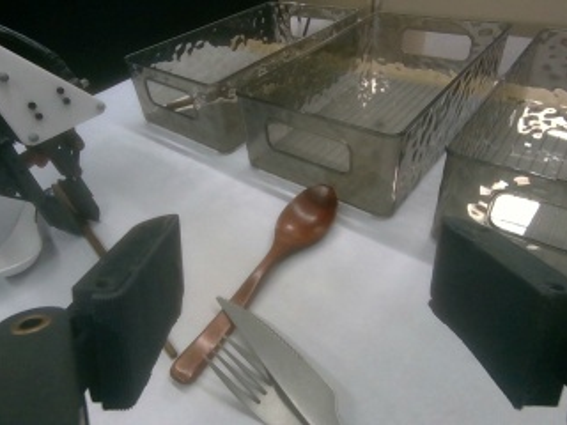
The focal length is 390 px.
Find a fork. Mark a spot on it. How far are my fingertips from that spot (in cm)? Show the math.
Where the fingertips would meet: at (302, 235), depth ≈ 11.2 cm
Fork: at (248, 379), depth ≈ 21.9 cm
Forward = object depth - fingertip depth = 21.9 - 11.2 = 10.7 cm
Right of the fingertips ≈ -2.2 cm
Down from the fingertips ≈ 8.9 cm
Distance = √(forward² + right² + down²) = √(10.7² + (-2.2)² + 8.9²) = 14.1 cm
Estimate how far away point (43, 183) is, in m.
0.400
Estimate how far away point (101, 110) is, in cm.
27.5
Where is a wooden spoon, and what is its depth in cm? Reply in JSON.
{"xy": [307, 215], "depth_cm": 29.4}
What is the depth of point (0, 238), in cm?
34.2
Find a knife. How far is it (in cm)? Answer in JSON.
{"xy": [305, 388], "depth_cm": 20.6}
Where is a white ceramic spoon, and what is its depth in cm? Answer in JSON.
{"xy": [18, 252], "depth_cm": 31.5}
